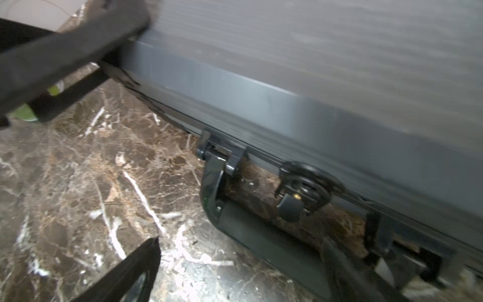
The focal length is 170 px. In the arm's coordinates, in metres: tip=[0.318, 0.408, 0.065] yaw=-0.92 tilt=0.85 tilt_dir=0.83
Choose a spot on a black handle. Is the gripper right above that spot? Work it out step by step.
Black handle: pixel (261, 235)
Going straight down, the gripper lands at: (249, 240)
Error right in the picture ~ 0.009 m
Error up in the picture ~ 0.003 m
Picture right, in the arm's axes = (cos(yaw), sin(yaw)) = (cos(-0.92), sin(-0.92)) = (0.606, -0.796)
Picture up, in the arm's axes = (-sin(yaw), cos(yaw)) = (0.796, 0.606)
Move = error right * picture right + error up * picture up = 0.009 * (0.606, -0.796) + 0.003 * (0.796, 0.606) = (0.008, -0.005) m
Target = tip + move = (0.318, 0.408) + (0.008, -0.005) = (0.326, 0.403) m
Distance to move = sqrt(0.008**2 + (-0.005)**2) = 0.009 m
Lined up (within 0.02 m)? 0.009 < 0.02, so yes
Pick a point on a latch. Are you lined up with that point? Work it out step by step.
Latch: pixel (300, 188)
Going straight down, the gripper lands at: (249, 240)
Error right in the picture ~ 0.034 m
Error up in the picture ~ 0.028 m
Picture right, in the arm's axes = (cos(yaw), sin(yaw)) = (cos(-0.92), sin(-0.92)) = (0.606, -0.796)
Picture up, in the arm's axes = (-sin(yaw), cos(yaw)) = (0.796, 0.606)
Move = error right * picture right + error up * picture up = 0.034 * (0.606, -0.796) + 0.028 * (0.796, 0.606) = (0.043, -0.010) m
Target = tip + move = (0.318, 0.408) + (0.043, -0.010) = (0.361, 0.398) m
Distance to move = sqrt(0.043**2 + (-0.010)**2) = 0.044 m
Lined up (within 0.02 m)? 0.044 >= 0.02, so no
